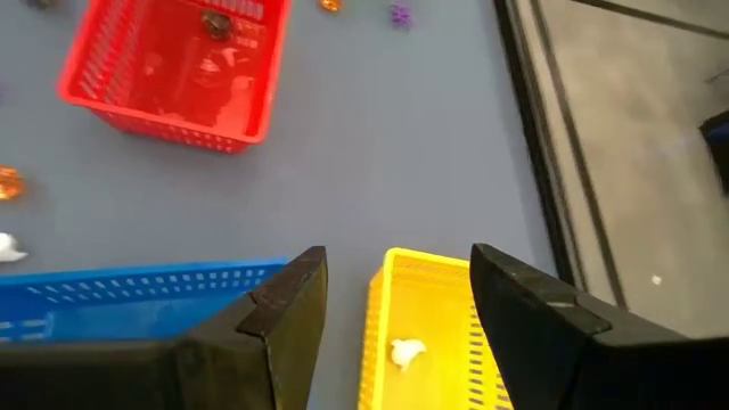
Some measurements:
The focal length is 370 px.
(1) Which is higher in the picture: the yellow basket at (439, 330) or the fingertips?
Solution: the fingertips
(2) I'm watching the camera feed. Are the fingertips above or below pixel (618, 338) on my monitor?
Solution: above
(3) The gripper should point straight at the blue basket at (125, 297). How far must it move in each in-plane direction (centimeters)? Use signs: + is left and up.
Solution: (+15.4, -7.6)
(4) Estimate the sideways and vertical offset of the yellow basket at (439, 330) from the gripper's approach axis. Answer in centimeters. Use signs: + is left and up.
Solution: (-5.2, -14.9)
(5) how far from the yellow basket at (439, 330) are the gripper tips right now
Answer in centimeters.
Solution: 21.8
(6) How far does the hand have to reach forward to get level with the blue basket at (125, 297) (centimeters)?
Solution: 9.1
